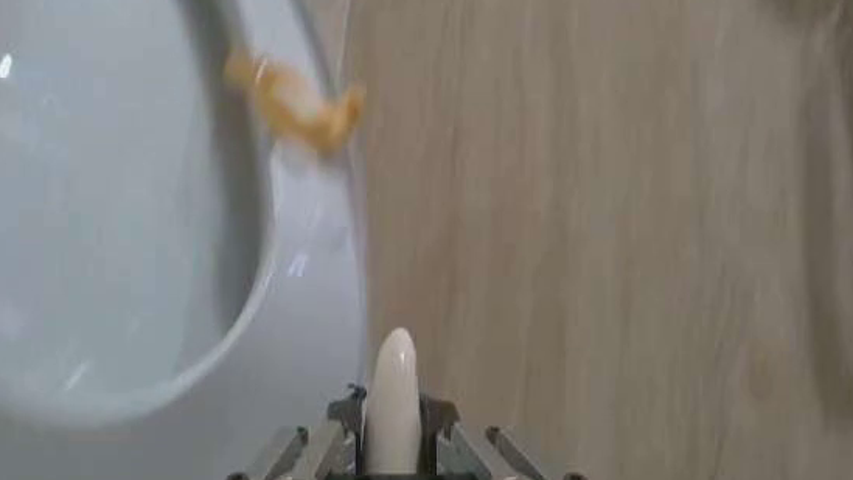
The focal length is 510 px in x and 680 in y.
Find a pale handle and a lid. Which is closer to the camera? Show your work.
Pale handle: pixel (395, 398), depth ≈ 19.1 cm
Lid: pixel (41, 190), depth ≈ 28.2 cm
Comparison: 19.1 < 28.2
Closer to the camera: pale handle
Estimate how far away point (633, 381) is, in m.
0.50
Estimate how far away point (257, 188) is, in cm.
36.1
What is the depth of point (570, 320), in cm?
55.6
